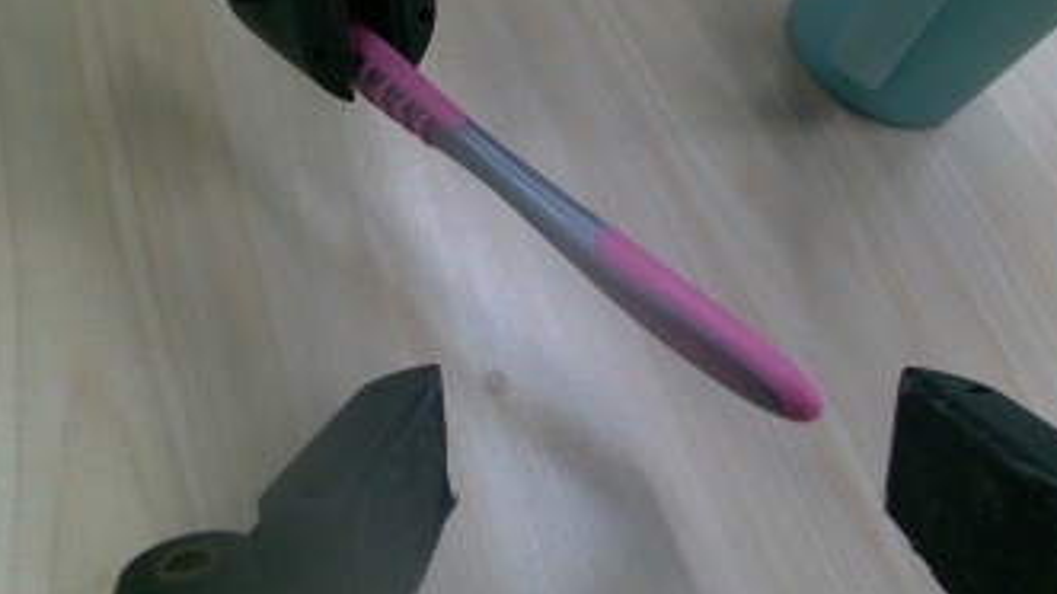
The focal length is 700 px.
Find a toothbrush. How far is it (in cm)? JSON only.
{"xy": [669, 308], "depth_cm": 11.2}
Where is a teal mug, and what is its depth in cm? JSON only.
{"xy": [953, 49], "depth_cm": 19.3}
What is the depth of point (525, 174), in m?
0.122
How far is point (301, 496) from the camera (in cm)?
6.7
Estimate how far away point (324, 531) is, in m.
0.066
